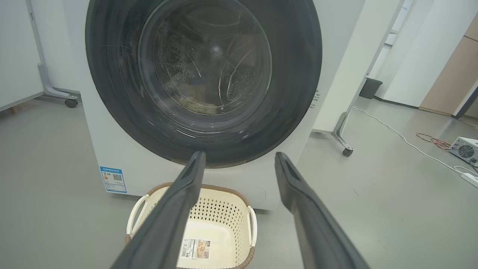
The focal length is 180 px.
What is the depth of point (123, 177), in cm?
55.6
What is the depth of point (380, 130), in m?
1.73
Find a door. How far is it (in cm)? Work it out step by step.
Pixel: (295, 75)
Edge pixels: (94, 84), (317, 84)
Apparent span = 317 - 94 = 223 px
Real span ≈ 46.4 cm
Depth = focal length · real span / apparent span = 180 · 46.4 / 223 = 37.5 cm
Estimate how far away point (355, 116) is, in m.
1.94
